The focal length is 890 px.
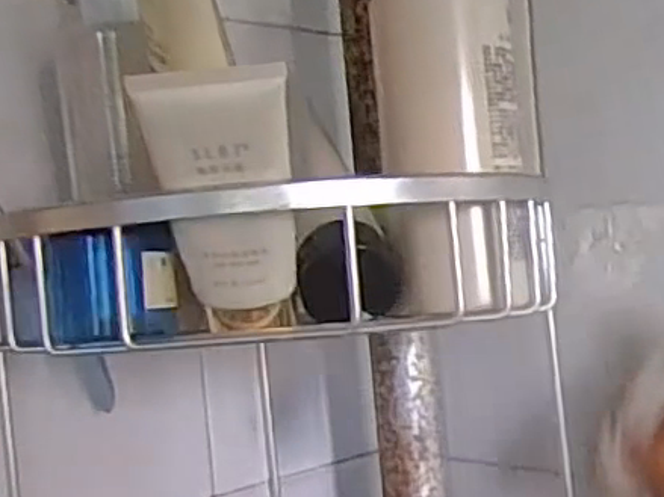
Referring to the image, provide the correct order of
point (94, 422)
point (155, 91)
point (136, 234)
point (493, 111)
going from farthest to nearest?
point (94, 422) → point (493, 111) → point (136, 234) → point (155, 91)

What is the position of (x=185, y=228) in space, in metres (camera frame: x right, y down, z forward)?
(-0.062, -0.008, 0.374)

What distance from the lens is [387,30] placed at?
1.411ft

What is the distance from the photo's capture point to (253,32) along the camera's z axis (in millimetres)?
584

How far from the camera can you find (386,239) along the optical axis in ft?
1.403

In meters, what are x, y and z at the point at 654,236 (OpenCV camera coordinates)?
(0.172, -0.006, 0.493)

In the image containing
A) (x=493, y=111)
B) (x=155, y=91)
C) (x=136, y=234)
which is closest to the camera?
(x=155, y=91)

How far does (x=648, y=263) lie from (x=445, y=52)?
6.67 inches

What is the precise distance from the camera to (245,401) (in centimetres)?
55.2

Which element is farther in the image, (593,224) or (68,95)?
(593,224)

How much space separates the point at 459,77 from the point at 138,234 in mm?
165

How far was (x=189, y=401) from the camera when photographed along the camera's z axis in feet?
1.726

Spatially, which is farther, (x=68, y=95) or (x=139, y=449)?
(x=139, y=449)

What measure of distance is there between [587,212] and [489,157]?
0.423 feet

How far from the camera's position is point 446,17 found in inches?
16.57

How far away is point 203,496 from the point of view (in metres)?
0.528

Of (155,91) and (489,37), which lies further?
(489,37)

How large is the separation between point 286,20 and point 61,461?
328 mm

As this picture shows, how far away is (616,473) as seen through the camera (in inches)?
18.37

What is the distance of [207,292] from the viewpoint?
38.8cm

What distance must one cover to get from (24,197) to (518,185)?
0.250 metres

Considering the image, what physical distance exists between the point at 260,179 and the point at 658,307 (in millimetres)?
245

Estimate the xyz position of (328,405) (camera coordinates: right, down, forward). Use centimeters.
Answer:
(-0.2, 10.6, 60.4)
